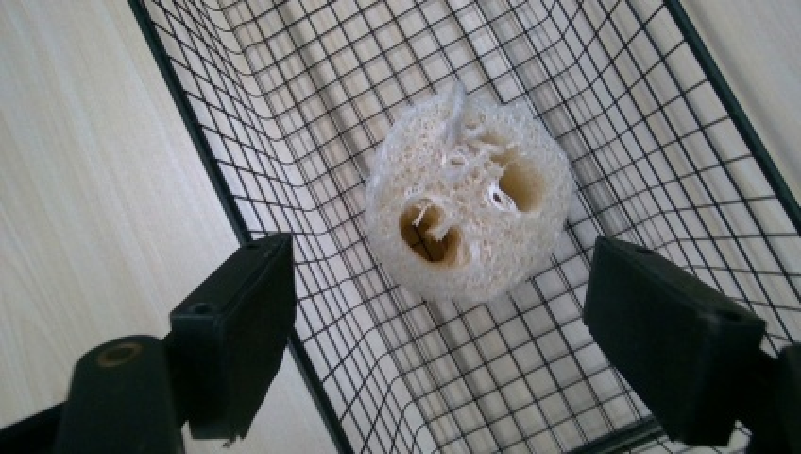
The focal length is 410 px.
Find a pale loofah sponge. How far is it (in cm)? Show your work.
Pixel: (471, 182)
Opposite edges: (428, 299), (501, 106)
Span in pixels = √((501 − 428)² + (299 − 106)²) = 206 px
Real span ≈ 5.9 cm
Distance from the camera = focal length × real span ÷ span in pixels = 410 × 5.9 ÷ 206 = 11.7 cm
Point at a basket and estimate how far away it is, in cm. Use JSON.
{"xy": [295, 76], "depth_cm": 21.0}
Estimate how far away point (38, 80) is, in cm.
23.0
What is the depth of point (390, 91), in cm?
20.5
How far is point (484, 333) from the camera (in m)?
0.196
